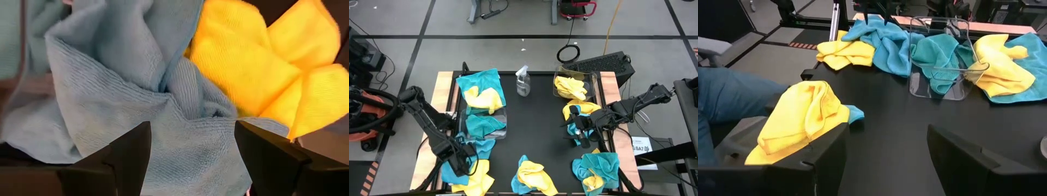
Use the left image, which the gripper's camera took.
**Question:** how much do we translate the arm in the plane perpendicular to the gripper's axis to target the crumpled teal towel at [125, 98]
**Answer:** 4.7 centimetres left, 1.2 centimetres up

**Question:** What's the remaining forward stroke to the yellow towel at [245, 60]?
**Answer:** Approximately 8.1 centimetres

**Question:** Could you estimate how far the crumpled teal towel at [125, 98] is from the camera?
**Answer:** Approximately 12.9 centimetres

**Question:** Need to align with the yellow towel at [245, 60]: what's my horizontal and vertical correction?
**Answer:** 5.8 centimetres right, 3.3 centimetres up

